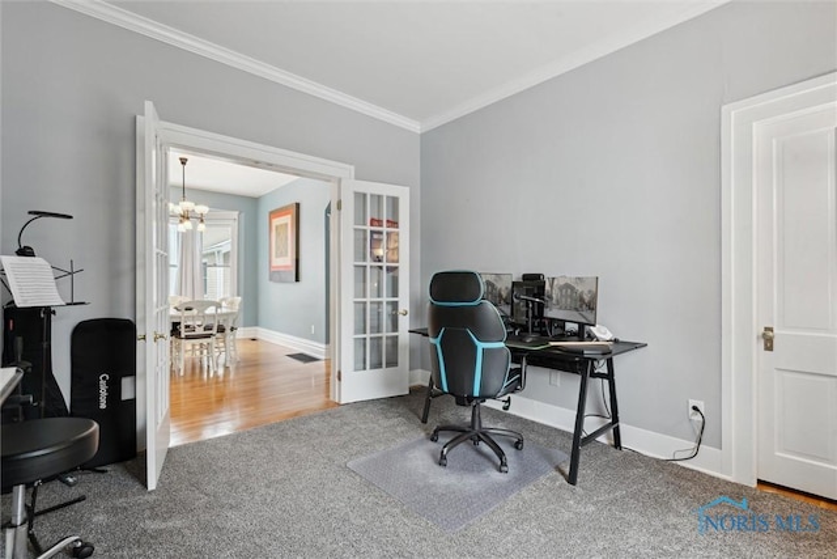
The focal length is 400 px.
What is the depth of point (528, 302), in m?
3.070
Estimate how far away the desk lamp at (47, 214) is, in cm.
212.3
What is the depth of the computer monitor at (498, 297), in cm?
349.6
